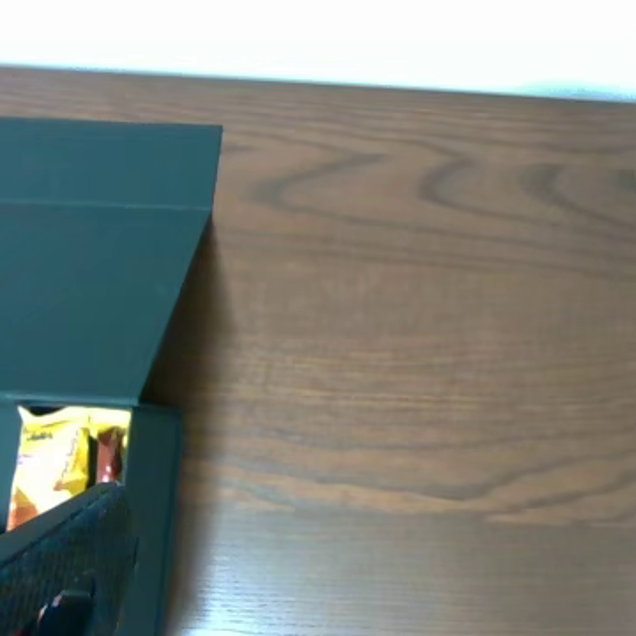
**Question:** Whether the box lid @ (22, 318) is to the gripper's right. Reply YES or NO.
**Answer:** NO

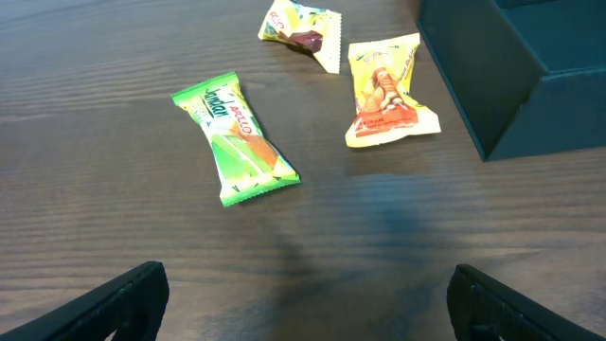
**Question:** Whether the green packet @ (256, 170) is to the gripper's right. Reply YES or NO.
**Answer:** NO

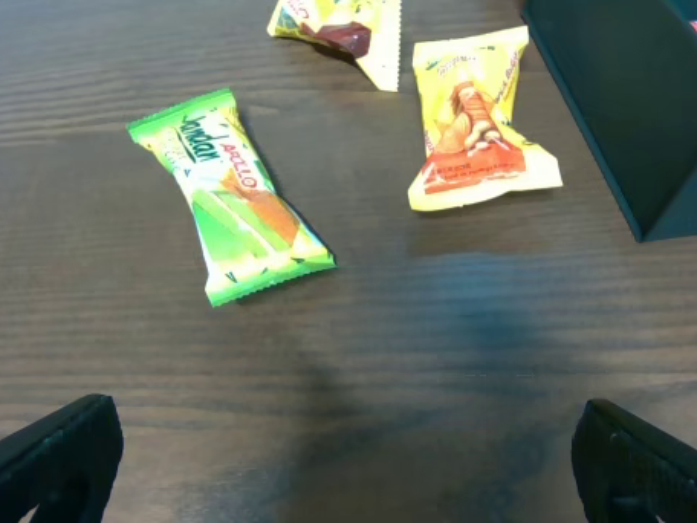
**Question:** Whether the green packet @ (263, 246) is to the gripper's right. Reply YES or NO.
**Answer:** NO

